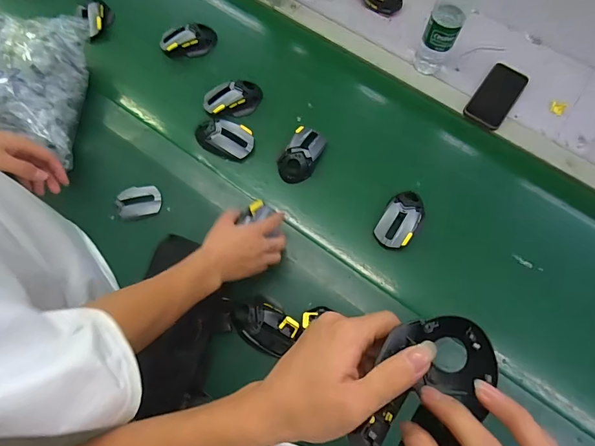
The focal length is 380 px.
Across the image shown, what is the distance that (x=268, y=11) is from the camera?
829mm

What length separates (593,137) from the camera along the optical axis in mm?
736

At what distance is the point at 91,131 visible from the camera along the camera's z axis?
0.740m

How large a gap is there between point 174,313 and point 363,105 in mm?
598

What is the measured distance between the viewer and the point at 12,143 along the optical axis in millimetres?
515

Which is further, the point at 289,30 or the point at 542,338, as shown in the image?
the point at 542,338

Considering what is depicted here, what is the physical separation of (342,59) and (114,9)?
53.6 cm

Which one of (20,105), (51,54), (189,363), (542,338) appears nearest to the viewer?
(189,363)

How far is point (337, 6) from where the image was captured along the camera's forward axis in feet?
2.777

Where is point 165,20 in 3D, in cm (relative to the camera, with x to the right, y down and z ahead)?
(-31.1, -47.9, 89.2)

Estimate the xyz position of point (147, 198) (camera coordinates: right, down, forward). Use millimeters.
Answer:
(-270, -44, 681)

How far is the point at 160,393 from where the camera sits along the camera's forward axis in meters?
0.512

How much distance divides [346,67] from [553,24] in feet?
1.663

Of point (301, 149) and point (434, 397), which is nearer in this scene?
point (434, 397)

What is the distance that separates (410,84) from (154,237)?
23.28 inches

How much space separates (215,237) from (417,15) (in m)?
0.676

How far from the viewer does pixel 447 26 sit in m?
0.692

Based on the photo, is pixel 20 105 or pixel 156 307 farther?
pixel 20 105

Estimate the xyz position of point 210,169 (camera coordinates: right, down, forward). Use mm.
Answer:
(-165, -103, 717)

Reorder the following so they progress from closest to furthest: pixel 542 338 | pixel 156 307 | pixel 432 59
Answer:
1. pixel 156 307
2. pixel 432 59
3. pixel 542 338

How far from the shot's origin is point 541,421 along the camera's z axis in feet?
1.900

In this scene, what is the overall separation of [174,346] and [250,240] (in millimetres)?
187

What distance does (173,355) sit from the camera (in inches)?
21.27
